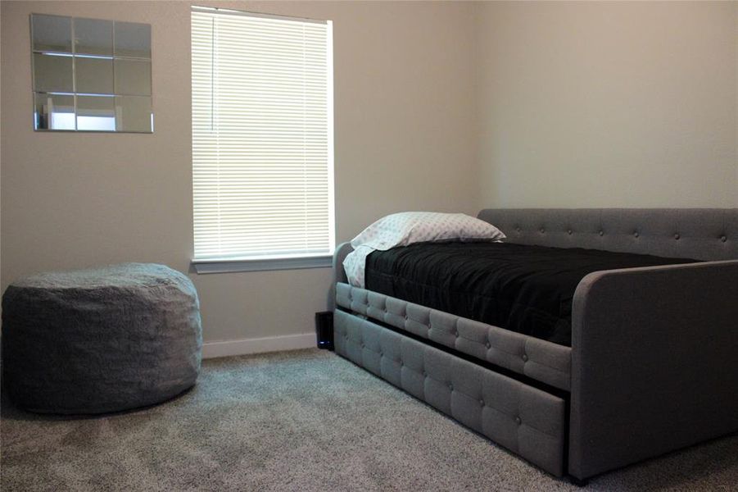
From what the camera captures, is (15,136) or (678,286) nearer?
(678,286)

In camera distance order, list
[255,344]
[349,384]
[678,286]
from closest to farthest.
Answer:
1. [678,286]
2. [349,384]
3. [255,344]

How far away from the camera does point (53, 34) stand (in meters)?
2.87

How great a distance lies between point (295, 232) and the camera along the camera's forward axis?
354cm

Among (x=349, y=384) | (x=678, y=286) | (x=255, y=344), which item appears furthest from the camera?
(x=255, y=344)

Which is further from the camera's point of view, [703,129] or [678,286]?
[703,129]

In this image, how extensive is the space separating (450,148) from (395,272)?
1418 millimetres

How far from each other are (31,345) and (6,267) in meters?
0.80

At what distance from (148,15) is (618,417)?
2898mm

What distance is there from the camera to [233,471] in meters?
1.83

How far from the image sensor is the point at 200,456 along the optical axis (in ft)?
6.40

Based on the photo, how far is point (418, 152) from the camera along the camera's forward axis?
377 centimetres

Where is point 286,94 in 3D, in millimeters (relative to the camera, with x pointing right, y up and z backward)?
(-497, 908, -3492)

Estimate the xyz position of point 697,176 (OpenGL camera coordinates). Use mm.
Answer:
(1372, 289, -2428)

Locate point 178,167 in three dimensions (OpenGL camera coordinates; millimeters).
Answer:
(-1037, 425, -3160)

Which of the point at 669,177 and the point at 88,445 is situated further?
the point at 669,177

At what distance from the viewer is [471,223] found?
3201 millimetres

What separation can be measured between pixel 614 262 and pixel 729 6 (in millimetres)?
1149

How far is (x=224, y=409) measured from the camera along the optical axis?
2412mm

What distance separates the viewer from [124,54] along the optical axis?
3010mm

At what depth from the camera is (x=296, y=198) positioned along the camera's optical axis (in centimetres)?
354

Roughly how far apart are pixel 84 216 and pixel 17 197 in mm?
309

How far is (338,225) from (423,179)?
667 mm
